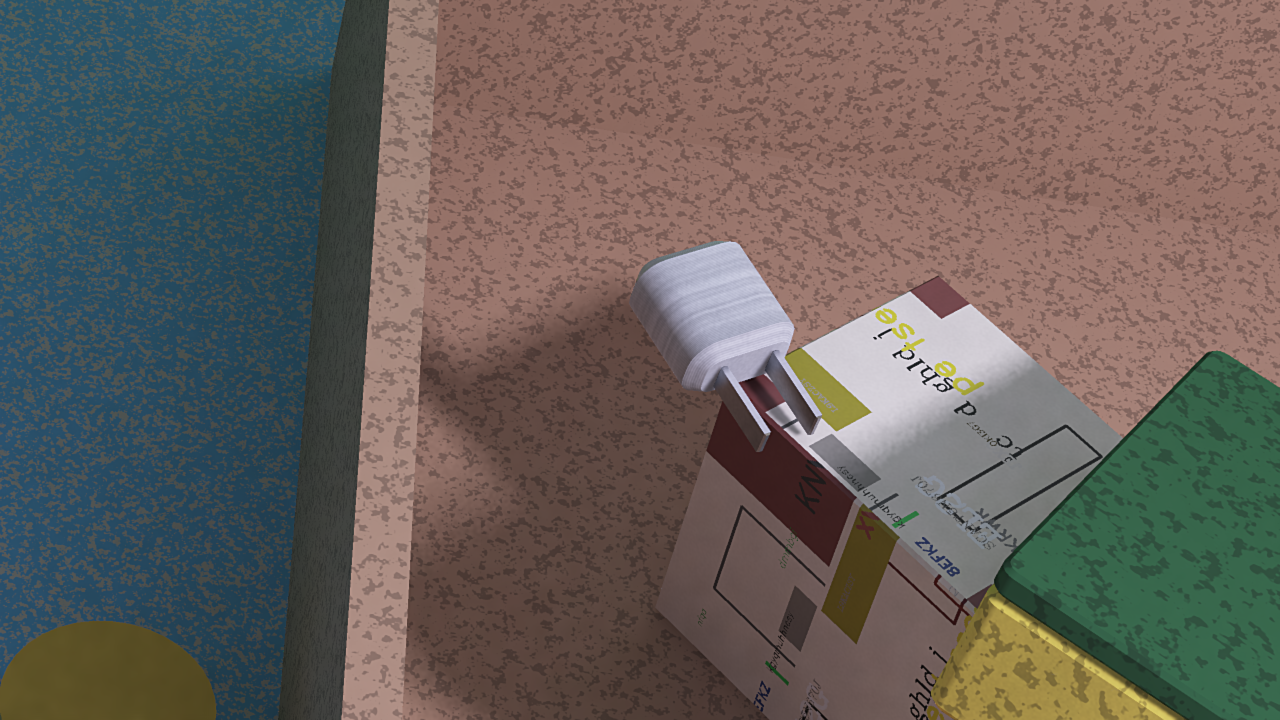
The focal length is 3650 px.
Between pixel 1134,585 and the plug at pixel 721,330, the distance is 11.9 cm.
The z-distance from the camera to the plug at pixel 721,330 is 74.3 cm.
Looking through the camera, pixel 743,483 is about 76.5 cm away.
